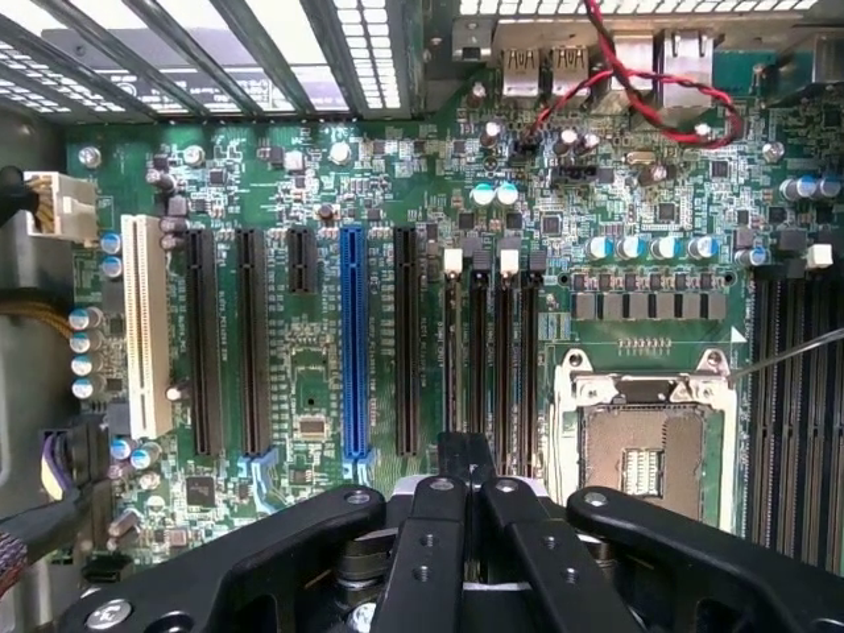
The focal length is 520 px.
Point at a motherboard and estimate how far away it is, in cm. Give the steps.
Location: (311, 297)
Endpoints: (74, 326), (754, 292)
Size in pixels = √((754 − 74)² + (326 − 292)²) = 681 px
Real size ≈ 27.0 cm
Distance from the camera = focal length × real size / size in pixels = 520 × 27.0 / 681 = 20.6 cm
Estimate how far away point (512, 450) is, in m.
0.210
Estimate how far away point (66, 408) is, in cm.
20.9
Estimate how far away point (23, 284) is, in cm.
19.5
